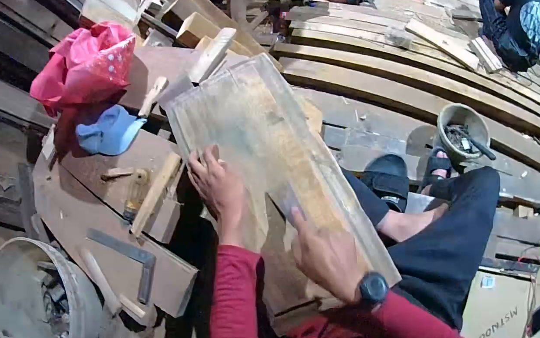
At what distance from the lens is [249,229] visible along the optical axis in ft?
1.64

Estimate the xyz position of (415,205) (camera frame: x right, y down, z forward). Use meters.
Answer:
(0.420, 0.101, 0.683)

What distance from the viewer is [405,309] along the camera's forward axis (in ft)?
1.08

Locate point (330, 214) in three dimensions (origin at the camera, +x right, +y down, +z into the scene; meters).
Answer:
(0.114, 0.086, 0.492)

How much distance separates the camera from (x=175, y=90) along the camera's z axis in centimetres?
62.8

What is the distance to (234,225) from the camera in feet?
1.52

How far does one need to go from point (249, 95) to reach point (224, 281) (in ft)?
1.26

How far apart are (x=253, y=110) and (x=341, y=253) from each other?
1.127ft

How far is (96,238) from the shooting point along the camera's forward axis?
556 mm

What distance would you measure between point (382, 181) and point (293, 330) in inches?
15.82

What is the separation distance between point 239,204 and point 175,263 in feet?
0.65

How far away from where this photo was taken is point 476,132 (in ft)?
3.36

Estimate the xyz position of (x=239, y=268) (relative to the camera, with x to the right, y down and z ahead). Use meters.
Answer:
(-0.055, 0.171, 0.438)

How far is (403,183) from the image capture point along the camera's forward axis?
597mm

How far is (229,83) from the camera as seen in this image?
587mm

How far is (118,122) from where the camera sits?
66.4 cm
